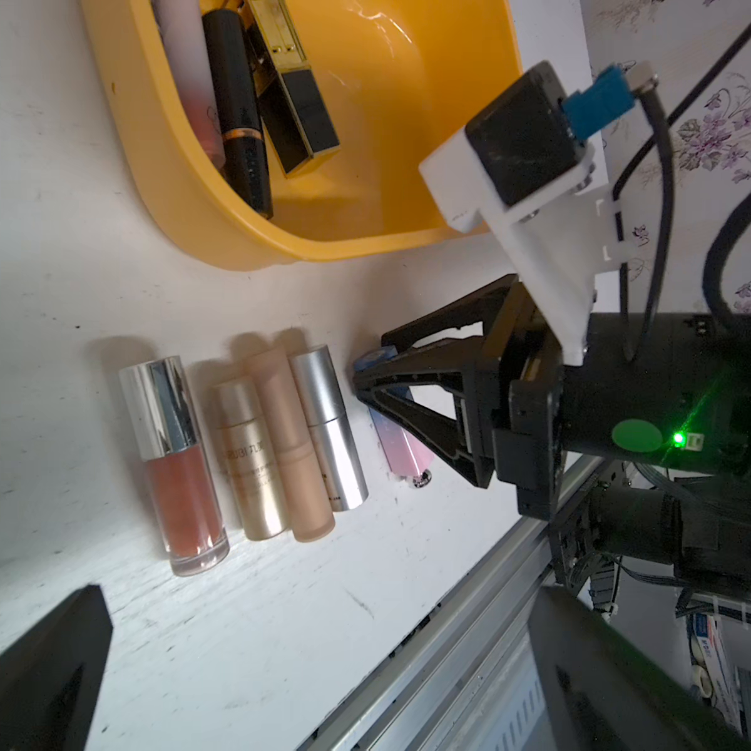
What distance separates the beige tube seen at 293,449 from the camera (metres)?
0.188 metres
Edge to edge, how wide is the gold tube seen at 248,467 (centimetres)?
2.0 centimetres
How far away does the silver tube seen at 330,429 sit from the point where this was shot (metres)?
0.200 metres
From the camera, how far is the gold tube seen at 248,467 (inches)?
6.9 inches
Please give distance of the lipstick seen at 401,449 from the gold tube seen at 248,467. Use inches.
3.6 inches
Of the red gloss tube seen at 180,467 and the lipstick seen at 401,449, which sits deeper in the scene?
the lipstick
